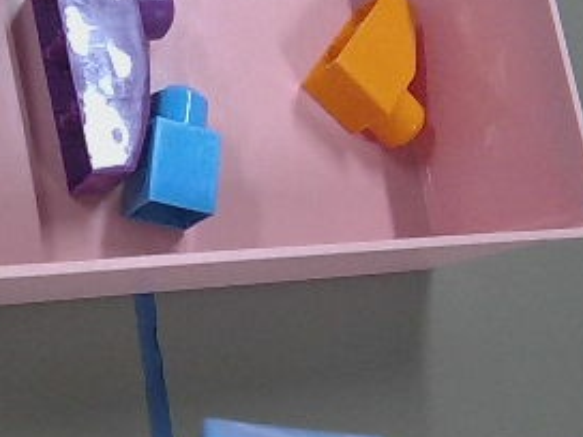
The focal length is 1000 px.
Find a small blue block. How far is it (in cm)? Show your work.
Location: (172, 189)
Endpoints: (164, 223), (194, 91)
Span in pixels = sqrt((194 - 164)**2 + (223 - 91)**2) = 135 px
Real span ~ 6.0 cm
Distance = focal length * real span / span in pixels = 1000 * 6.0 / 135 = 44.4 cm
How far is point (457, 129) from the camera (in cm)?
49.7
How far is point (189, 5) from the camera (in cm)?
48.1
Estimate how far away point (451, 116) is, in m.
0.500
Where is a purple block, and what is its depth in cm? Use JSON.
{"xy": [97, 13], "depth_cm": 42.2}
